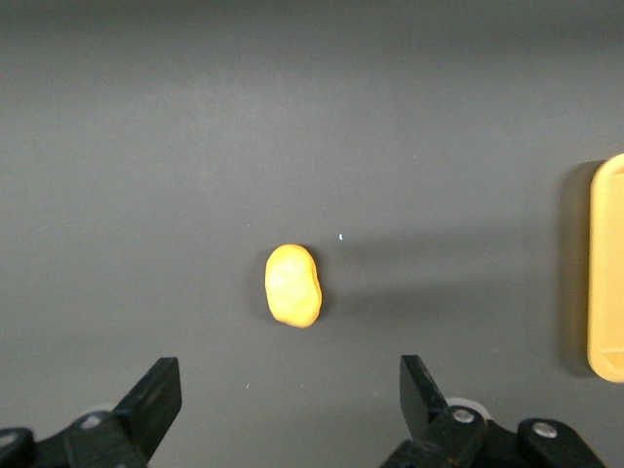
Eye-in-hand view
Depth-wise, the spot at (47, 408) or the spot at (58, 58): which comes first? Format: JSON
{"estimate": "spot at (58, 58)"}

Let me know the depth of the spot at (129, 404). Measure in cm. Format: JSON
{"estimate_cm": 11.6}

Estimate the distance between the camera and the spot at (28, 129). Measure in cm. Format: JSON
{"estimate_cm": 41.4}

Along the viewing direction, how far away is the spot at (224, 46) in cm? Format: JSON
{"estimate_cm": 40.1}

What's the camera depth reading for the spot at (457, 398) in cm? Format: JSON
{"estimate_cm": 46.5}

